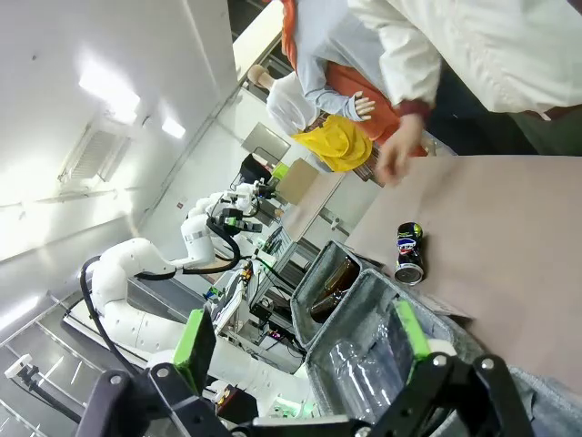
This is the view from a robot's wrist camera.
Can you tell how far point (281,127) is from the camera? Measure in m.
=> ~2.318 m.
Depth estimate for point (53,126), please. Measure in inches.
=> ~71.7 in.
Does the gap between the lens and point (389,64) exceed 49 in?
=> Nope.
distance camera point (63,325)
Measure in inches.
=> ~118.0 in.
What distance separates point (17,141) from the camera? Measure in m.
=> ~1.557 m.
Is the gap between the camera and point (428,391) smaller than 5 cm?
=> Nope.
